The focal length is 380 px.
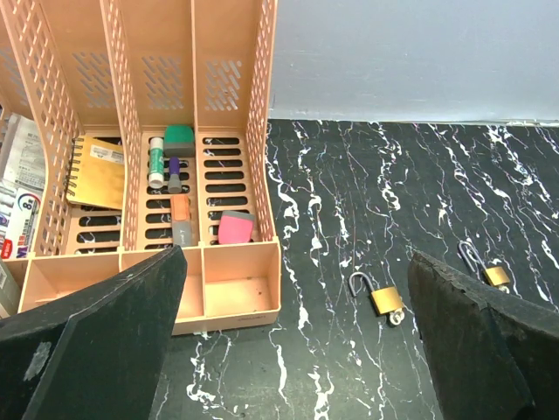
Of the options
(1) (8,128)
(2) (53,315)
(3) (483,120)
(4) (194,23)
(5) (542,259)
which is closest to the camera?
(2) (53,315)

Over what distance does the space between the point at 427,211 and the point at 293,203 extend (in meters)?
0.220

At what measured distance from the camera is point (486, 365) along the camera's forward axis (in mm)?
84

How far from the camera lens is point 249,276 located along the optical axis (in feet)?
1.578

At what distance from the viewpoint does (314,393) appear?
1.365 feet

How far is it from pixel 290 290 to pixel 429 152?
1.263ft

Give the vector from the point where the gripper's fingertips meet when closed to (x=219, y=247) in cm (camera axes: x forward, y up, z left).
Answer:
(25.5, -2.0, 6.8)

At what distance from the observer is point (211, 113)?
0.583 m

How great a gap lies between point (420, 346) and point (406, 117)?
440 millimetres

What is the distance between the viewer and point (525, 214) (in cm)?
62.5

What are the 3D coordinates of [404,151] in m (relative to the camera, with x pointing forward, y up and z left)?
(0.670, 0.104, -0.226)

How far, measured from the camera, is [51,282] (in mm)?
390

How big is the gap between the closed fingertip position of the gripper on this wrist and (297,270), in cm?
35.8

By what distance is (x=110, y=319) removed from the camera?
0.095 m

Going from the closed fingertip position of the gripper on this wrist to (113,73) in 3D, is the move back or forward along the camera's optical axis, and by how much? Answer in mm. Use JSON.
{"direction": "forward", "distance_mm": 240}

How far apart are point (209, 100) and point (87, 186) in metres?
0.205

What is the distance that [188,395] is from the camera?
0.398 metres

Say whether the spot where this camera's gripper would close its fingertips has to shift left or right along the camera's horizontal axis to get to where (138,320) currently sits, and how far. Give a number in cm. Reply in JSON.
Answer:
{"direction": "left", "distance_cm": 4.7}

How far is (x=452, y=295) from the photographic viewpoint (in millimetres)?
103

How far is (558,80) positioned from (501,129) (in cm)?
14.0

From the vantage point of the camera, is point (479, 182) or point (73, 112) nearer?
point (73, 112)

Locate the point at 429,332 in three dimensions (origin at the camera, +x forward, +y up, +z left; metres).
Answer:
(0.122, -0.041, -0.050)

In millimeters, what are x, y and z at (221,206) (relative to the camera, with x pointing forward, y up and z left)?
(542, 5, 81)

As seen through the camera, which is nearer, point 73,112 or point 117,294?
point 117,294

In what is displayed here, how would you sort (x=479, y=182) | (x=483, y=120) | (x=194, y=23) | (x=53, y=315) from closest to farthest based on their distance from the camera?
(x=53, y=315) → (x=194, y=23) → (x=479, y=182) → (x=483, y=120)
